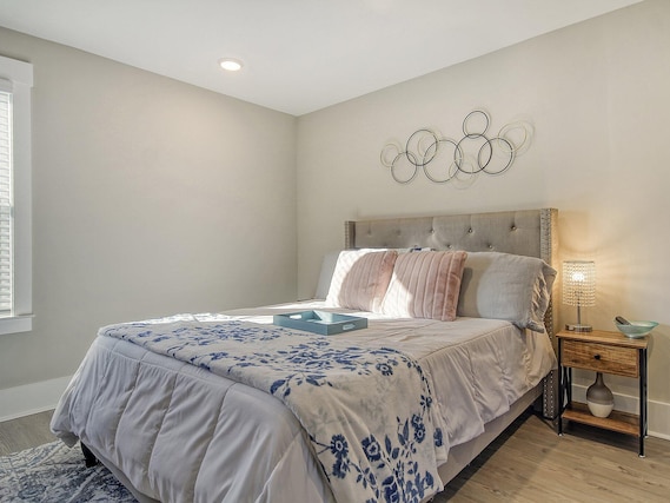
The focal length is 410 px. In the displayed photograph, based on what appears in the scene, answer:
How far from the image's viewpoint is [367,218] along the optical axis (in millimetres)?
3837

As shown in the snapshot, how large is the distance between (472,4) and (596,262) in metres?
1.74

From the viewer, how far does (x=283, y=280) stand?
4345 millimetres

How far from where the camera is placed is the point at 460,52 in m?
2.97

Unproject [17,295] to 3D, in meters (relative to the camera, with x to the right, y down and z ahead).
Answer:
(-2.09, 0.29, 2.77)

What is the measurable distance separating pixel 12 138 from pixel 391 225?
8.99 ft

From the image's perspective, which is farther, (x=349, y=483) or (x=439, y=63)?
(x=439, y=63)

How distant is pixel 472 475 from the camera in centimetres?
193

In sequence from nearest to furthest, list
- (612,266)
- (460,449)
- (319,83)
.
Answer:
(460,449)
(612,266)
(319,83)

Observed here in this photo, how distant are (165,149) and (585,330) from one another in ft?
11.1

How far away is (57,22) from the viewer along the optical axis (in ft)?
8.72

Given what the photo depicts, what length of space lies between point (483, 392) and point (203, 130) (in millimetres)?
3147

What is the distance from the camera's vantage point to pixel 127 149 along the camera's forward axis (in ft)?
10.7

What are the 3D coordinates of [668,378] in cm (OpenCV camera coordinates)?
(191, 73, 228)

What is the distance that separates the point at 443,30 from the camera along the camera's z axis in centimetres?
266

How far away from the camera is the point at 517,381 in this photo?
83.8 inches

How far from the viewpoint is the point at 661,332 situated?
7.55 ft

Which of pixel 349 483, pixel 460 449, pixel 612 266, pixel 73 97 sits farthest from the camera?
pixel 73 97

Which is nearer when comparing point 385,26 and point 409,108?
point 385,26

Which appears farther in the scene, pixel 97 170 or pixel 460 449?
pixel 97 170

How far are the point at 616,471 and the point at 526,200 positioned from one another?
1676 millimetres

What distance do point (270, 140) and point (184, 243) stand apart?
1406 millimetres

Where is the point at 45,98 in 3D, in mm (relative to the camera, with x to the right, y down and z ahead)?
(-1990, -1054, 2880)
